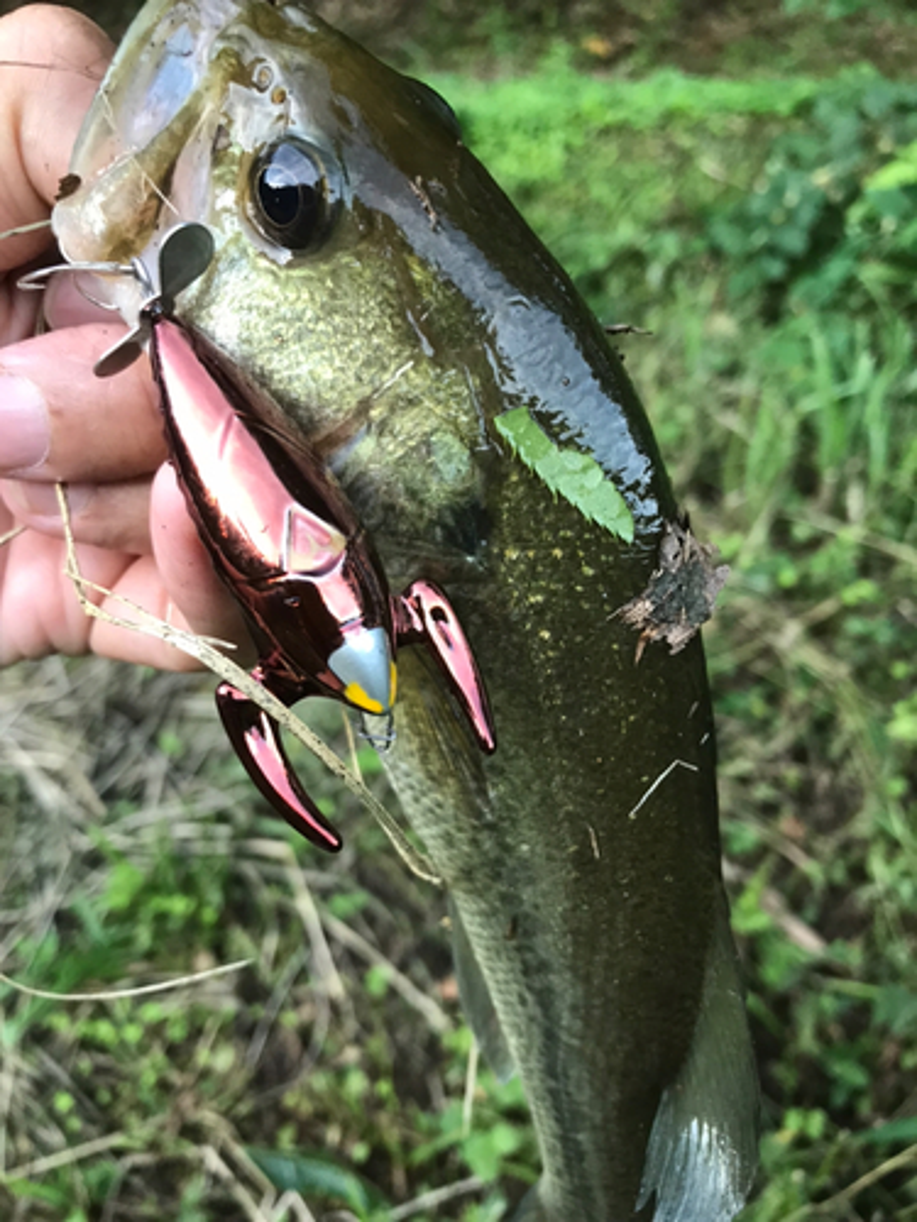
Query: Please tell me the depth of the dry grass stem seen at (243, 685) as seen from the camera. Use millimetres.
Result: About 207 mm
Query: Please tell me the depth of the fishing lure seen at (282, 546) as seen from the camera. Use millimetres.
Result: About 196 mm
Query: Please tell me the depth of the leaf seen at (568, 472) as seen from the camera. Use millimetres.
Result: About 229 mm
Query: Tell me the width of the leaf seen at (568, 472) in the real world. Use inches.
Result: About 0.3 in
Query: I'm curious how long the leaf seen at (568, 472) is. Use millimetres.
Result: About 29 mm
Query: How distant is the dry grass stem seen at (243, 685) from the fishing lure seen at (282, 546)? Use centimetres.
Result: About 2.4 cm
